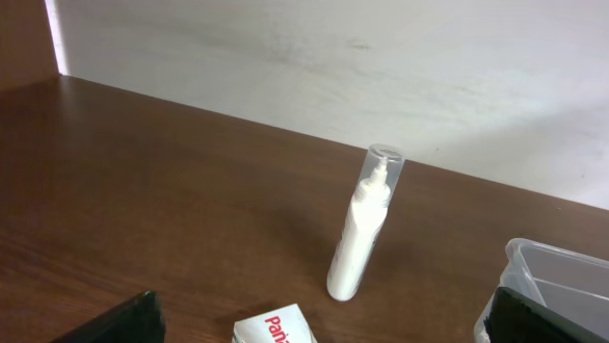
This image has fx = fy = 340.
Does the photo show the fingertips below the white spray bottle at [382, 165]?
Yes.

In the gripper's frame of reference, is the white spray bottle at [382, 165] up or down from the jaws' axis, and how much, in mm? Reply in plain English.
It's 26 millimeters down in the gripper's frame.

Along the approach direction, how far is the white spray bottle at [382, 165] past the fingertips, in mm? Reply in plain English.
Something like 168 millimeters.

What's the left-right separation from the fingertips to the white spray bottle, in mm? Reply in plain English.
41 millimeters to the right, roughly.

